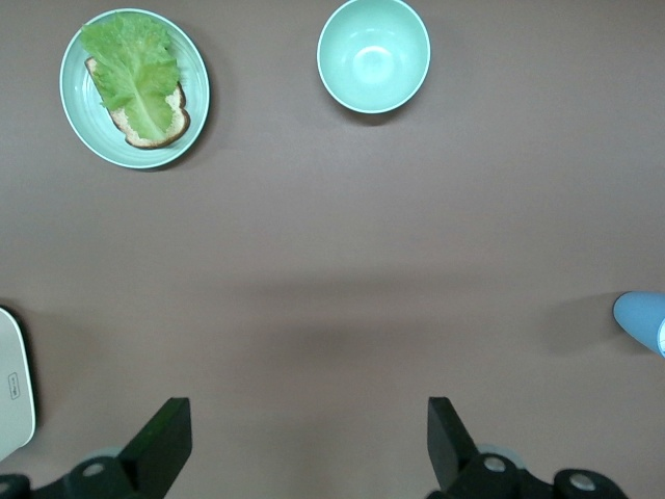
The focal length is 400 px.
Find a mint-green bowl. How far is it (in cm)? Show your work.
Pixel: (372, 52)
Edges: (317, 56), (429, 56)
Span in the image = 429 - 317 = 112 px
Physical span ≈ 13.7 cm
Depth = focal length * physical span / span in the image = 400 * 13.7 / 112 = 48.9 cm
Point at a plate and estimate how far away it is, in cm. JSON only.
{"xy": [88, 119], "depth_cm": 54.7}
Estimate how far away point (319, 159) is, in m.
0.55
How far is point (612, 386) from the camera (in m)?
0.59
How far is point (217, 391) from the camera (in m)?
0.61
